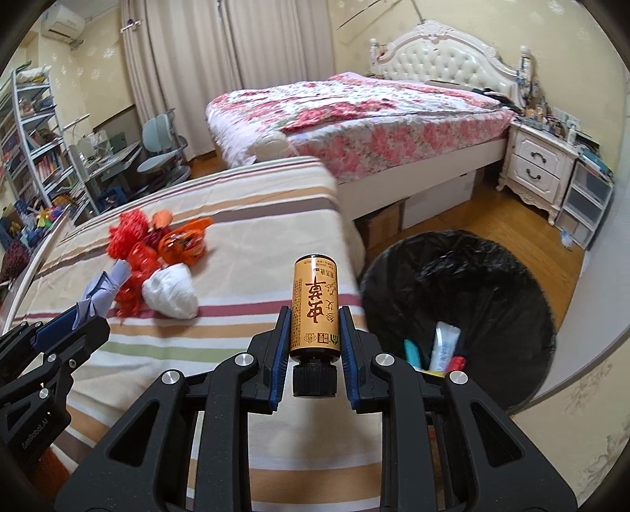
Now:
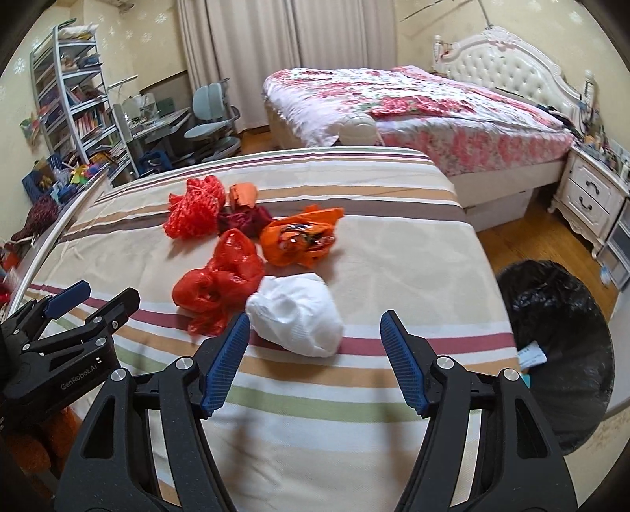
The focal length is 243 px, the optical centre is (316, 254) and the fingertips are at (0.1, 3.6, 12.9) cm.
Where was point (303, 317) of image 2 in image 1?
[165, 288]
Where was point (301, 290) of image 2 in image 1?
[169, 273]
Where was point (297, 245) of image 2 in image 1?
[175, 248]
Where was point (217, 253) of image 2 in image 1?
[129, 260]
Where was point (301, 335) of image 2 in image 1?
[164, 300]
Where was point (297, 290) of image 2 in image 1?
[166, 274]
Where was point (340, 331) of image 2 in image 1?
[195, 299]
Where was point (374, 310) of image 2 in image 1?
[227, 287]
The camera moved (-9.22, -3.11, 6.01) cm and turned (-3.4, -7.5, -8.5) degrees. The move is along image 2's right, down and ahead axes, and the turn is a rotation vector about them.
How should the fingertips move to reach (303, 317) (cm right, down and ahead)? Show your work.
In image 1: (165, 288)
Lens distortion: too large to triangulate
Depth ~ 11.9 cm
Right of the camera = (x - centre x) * depth / focal length = (303 - 316) * 11.9 / 243 = -0.6 cm
Down from the camera = (y - centre y) * depth / focal length = (317 - 254) * 11.9 / 243 = 3.1 cm
Offset = (right, down, depth) - fingertips = (-0.6, 3.1, 11.9) - (0.1, 3.6, 12.9) = (-0.7, -0.5, -1.0) cm
Between the fingers? yes
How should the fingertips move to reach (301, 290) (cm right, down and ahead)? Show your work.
In image 1: (169, 273)
Lens distortion: too large to triangulate
Depth ~ 13.1 cm
Right of the camera = (x - centre x) * depth / focal length = (301 - 316) * 13.1 / 243 = -0.8 cm
Down from the camera = (y - centre y) * depth / focal length = (290 - 254) * 13.1 / 243 = 1.9 cm
Offset = (right, down, depth) - fingertips = (-0.8, 1.9, 13.1) - (0.1, 3.6, 12.9) = (-0.9, -1.7, 0.2) cm
Between the fingers? maybe
